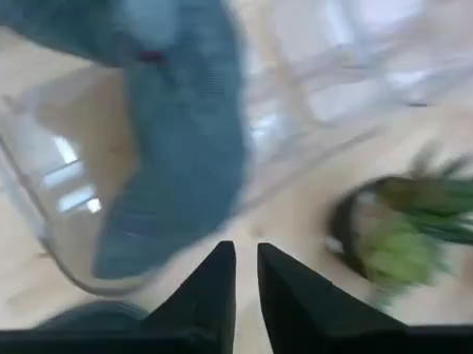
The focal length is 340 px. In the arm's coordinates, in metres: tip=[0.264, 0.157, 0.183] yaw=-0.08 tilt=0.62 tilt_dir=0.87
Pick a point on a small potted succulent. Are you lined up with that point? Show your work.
Small potted succulent: pixel (408, 212)
Spot straight below the gripper: (136, 246)
Error right in the image ≈ 0.211 m
Error up in the image ≈ 0.028 m
Image right, in the arm's axes = (cos(yaw), sin(yaw)) = (cos(-0.08), sin(-0.08)) = (0.997, -0.080)
Image up, in the arm's axes = (-sin(yaw), cos(yaw)) = (0.080, 0.997)
Move = error right · image right + error up · image up = 0.211 · (0.997, -0.080) + 0.028 · (0.080, 0.997) = (0.213, 0.011) m
Target = tip + move = (0.264, 0.157) + (0.213, 0.011) = (0.477, 0.168) m
Distance to move = √(0.213² + 0.011²) = 0.213 m
Lined up (within 0.02 m)? 0.213 ≥ 0.02, so no
